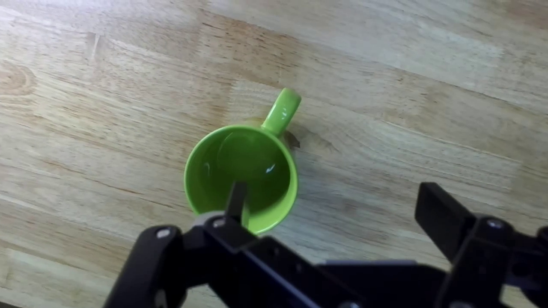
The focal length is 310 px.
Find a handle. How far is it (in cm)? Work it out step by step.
Pixel: (288, 101)
Edges: (272, 106), (292, 117)
Span in pixels = √((292 − 272)² + (117 − 106)²) = 23 px
Real span ≈ 1.7 cm
Distance = focal length × real span / span in pixels = 310 × 1.7 / 23 = 22.9 cm
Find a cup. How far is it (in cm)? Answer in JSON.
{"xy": [242, 153], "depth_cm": 32.5}
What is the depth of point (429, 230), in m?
0.147
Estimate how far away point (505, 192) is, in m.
0.324
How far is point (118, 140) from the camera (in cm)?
33.0
